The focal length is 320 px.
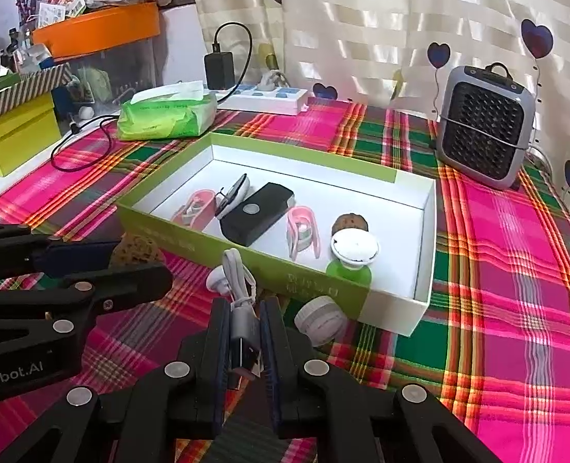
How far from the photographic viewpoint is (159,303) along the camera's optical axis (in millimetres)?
204

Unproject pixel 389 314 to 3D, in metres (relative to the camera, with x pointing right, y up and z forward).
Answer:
(0.064, -0.050, 0.182)

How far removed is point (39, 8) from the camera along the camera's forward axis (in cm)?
38.5

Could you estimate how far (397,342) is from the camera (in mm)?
187

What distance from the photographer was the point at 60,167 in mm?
361

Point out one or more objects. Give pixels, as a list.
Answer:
- white cable [241, 294]

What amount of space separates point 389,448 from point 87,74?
26.83 inches

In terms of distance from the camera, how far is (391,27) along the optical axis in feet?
1.389

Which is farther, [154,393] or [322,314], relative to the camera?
[322,314]

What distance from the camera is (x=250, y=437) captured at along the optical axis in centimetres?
14.0

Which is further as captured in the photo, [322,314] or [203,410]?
[322,314]

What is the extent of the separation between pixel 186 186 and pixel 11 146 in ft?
1.130

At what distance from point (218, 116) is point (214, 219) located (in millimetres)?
279

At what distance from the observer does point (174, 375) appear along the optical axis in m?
0.070

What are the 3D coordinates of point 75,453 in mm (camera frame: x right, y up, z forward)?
(-39, -44, 40)

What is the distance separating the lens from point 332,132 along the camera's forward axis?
433mm

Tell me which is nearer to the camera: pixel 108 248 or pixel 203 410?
pixel 203 410

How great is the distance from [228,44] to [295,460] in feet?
2.073
